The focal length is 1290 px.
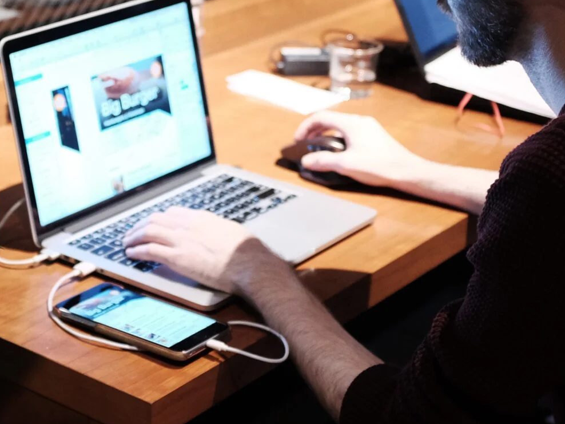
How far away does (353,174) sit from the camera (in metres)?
1.90

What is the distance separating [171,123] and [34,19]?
58cm

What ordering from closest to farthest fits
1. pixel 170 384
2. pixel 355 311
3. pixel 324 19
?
pixel 170 384
pixel 355 311
pixel 324 19

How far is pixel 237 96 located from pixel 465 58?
0.86 meters

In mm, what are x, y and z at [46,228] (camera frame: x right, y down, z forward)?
(-304, 22, 1646)

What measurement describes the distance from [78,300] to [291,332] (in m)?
0.27

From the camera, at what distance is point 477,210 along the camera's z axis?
1.86m

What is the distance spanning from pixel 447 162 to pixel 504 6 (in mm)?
673

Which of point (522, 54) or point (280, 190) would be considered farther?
point (280, 190)

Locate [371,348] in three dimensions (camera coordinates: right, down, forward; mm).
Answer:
(178, 277, 2685)

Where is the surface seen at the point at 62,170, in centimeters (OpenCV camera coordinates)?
(-29, -5, 167)

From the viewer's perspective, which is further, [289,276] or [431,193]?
[431,193]

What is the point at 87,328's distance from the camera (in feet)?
4.86

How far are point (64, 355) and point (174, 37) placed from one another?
1.95ft

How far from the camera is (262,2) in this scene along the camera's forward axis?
2.61 meters

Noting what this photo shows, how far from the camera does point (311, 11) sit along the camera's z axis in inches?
109

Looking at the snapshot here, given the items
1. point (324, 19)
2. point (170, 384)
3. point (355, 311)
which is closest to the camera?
point (170, 384)

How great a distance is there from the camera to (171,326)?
148 centimetres

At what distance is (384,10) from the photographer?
285cm

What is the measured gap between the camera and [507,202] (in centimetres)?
120

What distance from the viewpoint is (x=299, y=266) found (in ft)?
5.46

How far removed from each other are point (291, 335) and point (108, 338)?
208mm

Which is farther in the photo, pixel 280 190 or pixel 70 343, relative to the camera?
pixel 280 190
